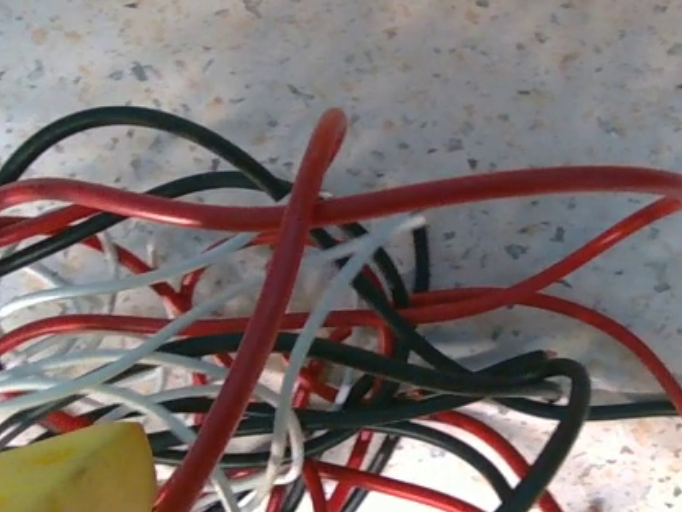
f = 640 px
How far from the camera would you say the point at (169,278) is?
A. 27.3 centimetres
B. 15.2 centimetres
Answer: B.
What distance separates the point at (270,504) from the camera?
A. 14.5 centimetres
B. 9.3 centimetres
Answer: A.
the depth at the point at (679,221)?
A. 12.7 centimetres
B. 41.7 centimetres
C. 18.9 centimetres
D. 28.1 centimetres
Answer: A.
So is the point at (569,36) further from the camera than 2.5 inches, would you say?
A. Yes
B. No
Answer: A.
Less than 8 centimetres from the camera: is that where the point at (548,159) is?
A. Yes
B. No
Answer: B.
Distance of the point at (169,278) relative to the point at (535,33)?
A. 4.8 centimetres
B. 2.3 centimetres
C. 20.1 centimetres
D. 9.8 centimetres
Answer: D.
